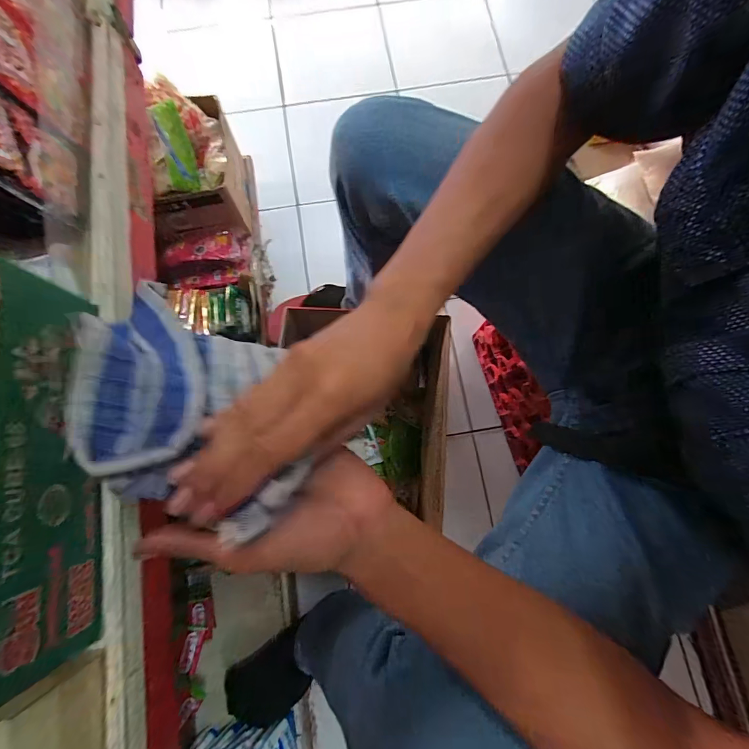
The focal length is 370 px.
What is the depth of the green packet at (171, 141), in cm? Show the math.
Endpoints: (163, 100), (187, 193)
Actual size ≈ 17.0 cm
Apparent size = √((187 - 163)² + (193 - 100)²) = 96 px
Depth = focal length × actual size / apparent size = 370 × 17.0 / 96 = 65.5 cm
